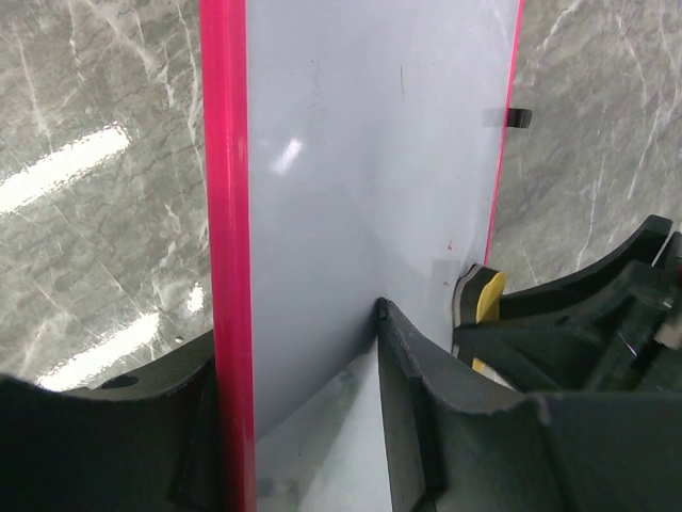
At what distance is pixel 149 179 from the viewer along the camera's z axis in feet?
0.830

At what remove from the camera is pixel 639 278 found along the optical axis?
0.169m

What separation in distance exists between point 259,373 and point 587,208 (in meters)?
0.381

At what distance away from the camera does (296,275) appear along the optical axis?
10.3 cm

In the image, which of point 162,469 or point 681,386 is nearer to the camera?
point 162,469

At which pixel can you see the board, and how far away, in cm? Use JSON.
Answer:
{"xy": [362, 180], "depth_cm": 12.5}

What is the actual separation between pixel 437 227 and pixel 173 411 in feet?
0.512

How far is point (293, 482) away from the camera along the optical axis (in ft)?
0.392

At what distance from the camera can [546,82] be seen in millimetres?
326

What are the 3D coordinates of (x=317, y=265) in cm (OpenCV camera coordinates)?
(-0.6, 0.2, 11.0)

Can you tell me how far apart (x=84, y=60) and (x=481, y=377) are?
0.258 metres

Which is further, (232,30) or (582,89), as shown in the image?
(582,89)

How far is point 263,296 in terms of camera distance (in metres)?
0.093

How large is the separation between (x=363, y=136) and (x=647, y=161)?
39.1 centimetres

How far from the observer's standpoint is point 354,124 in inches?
4.58

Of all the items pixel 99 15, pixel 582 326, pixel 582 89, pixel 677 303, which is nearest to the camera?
pixel 677 303

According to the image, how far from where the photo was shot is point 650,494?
0.030 metres

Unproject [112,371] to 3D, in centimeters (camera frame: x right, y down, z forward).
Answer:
(-15.3, 7.6, 27.8)
